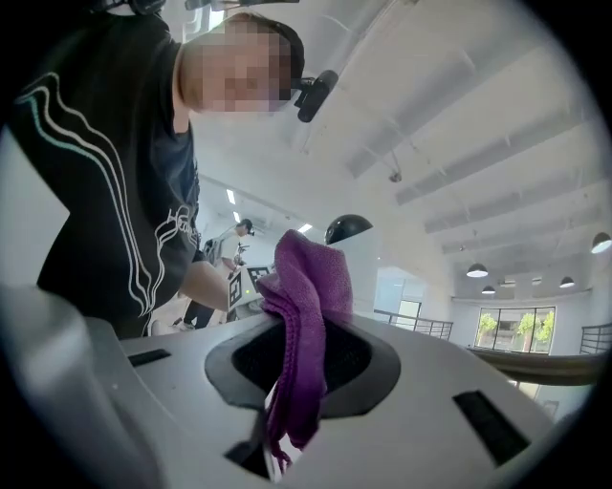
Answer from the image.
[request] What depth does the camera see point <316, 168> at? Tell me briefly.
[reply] Depth: 3.00 m.
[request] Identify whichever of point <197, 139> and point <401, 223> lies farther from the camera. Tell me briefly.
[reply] That's point <401, 223>.
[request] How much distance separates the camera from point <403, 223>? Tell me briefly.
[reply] Maybe 3.78 m.
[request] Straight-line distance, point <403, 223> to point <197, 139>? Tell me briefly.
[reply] 5.59 m
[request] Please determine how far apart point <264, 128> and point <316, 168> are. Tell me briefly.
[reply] Looks like 1.45 m.
